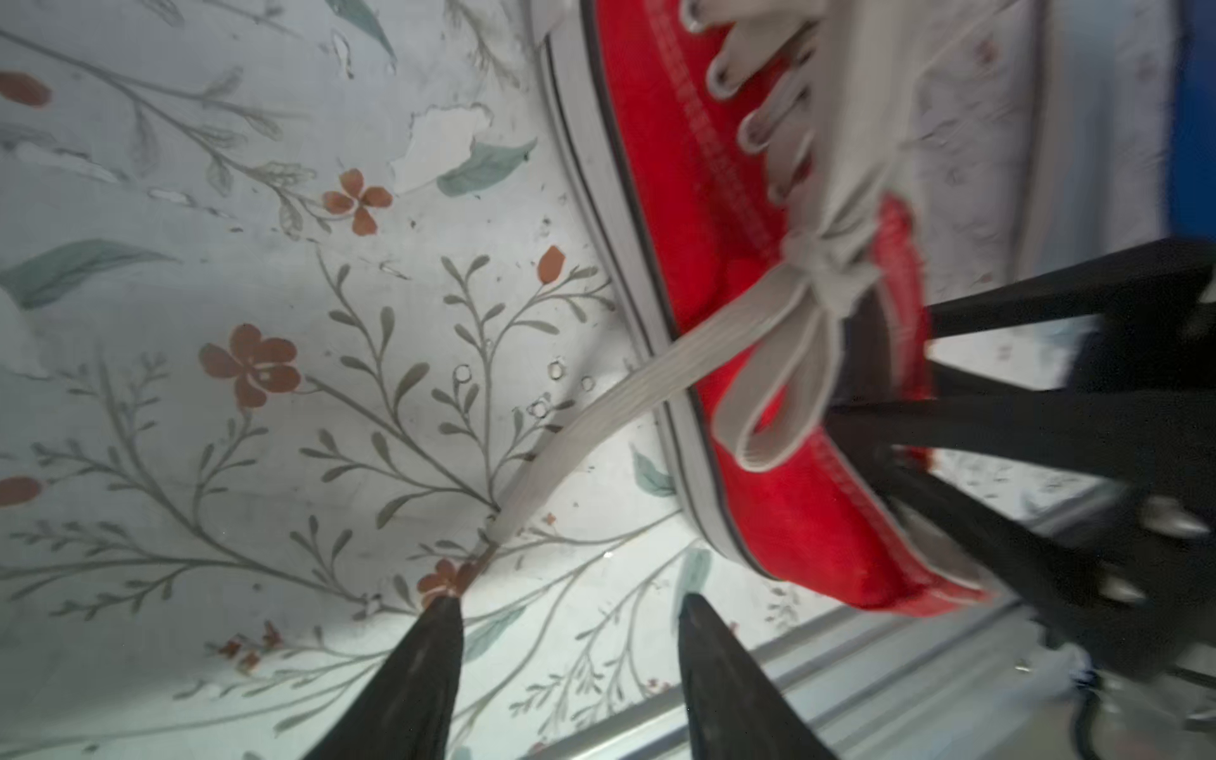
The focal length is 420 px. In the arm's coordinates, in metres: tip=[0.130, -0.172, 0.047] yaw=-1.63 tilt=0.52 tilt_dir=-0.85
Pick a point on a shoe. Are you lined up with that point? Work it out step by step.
Shoe: at (736, 135)
Spot straight below the gripper: (533, 539)
Error right in the image ≈ 0.048 m
Error up in the image ≈ 0.106 m
Image right, in the arm's axes = (cos(yaw), sin(yaw)) = (cos(-1.63), sin(-1.63)) = (-0.059, -0.998)
Image up, in the arm's axes = (-sin(yaw), cos(yaw)) = (0.998, -0.059)
Move = error right × image right + error up × image up = 0.048 × (-0.059, -0.998) + 0.106 × (0.998, -0.059) = (0.103, -0.054) m
New position = tip + move = (0.130, -0.172) + (0.103, -0.054) = (0.233, -0.226) m
Length of the move = √(0.103² + (-0.054)²) = 0.116 m
Lined up (within 0.02 m)? 0.116 ≥ 0.02, so no
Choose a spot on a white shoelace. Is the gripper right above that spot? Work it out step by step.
White shoelace: at (829, 120)
Spot straight below the gripper: (533, 539)
Error right in the image ≈ 0.039 m
Error up in the image ≈ 0.095 m
Image right, in the arm's axes = (cos(yaw), sin(yaw)) = (cos(-1.63), sin(-1.63)) = (-0.059, -0.998)
Image up, in the arm's axes = (-sin(yaw), cos(yaw)) = (0.998, -0.059)
Move = error right × image right + error up × image up = 0.039 × (-0.059, -0.998) + 0.095 × (0.998, -0.059) = (0.093, -0.045) m
New position = tip + move = (0.130, -0.172) + (0.093, -0.045) = (0.223, -0.217) m
Length of the move = √(0.093² + (-0.045)²) = 0.103 m
Lined up (within 0.02 m)? 0.103 ≥ 0.02, so no
